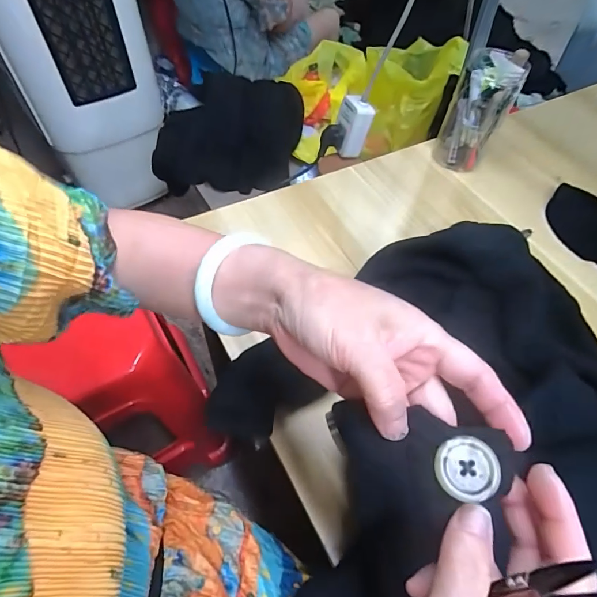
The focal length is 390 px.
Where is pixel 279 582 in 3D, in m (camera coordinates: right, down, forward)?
(-0.022, 0.328, 0.453)

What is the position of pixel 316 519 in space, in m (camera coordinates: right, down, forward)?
(0.016, 0.200, 0.355)

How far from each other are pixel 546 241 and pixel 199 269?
52.8 centimetres

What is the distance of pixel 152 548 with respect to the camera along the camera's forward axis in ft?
1.093

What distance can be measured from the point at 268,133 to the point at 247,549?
2.583ft

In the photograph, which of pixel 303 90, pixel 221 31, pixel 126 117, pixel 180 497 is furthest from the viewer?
pixel 221 31

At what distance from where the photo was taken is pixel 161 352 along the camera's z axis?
2.293 ft

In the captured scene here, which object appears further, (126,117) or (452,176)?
(126,117)

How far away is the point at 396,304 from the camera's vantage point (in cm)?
20.0

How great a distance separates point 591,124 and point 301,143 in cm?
54.5

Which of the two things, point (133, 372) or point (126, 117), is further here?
point (126, 117)

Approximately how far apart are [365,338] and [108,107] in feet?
4.120

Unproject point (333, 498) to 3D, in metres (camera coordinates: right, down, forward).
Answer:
(0.033, 0.184, 0.361)

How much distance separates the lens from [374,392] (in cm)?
18.2

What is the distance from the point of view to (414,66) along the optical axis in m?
0.805

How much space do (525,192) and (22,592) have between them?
72.4 cm

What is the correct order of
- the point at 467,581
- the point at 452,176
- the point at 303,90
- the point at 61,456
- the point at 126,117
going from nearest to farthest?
the point at 467,581
the point at 61,456
the point at 452,176
the point at 303,90
the point at 126,117

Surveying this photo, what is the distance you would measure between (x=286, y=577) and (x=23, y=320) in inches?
17.08

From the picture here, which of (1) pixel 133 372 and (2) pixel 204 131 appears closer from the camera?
(1) pixel 133 372

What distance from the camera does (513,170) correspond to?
65.9 cm

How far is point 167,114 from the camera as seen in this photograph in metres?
0.917

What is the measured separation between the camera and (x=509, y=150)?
69.0 centimetres

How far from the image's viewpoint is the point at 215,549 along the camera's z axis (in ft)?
1.399
